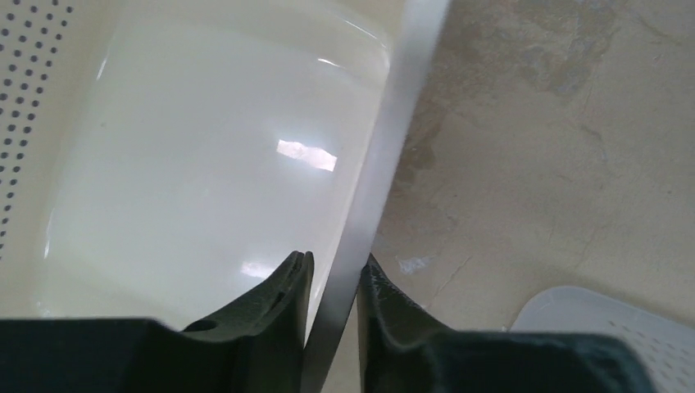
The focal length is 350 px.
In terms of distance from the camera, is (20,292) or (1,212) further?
(20,292)

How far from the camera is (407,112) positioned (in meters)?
0.118

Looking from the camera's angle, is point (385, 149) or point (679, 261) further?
point (679, 261)

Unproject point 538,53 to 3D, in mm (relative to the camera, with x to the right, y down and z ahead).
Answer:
(135, -106, 253)

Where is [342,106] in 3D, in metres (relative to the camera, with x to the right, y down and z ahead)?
(-0.007, -0.071, 0.269)

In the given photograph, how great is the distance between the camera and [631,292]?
10.24 inches

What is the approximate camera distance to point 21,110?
233mm

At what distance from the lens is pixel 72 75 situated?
0.259 m

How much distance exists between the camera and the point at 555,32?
9.87 inches

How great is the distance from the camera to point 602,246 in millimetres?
260

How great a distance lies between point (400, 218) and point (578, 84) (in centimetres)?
16.1

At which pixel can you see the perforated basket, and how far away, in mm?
[205,147], 285 mm

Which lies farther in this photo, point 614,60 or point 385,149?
point 614,60

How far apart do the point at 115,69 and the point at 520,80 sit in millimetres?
319

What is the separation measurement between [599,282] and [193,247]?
12.56 inches

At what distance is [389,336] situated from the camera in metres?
0.063

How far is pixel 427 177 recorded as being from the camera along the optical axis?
269 mm

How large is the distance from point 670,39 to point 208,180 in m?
0.354
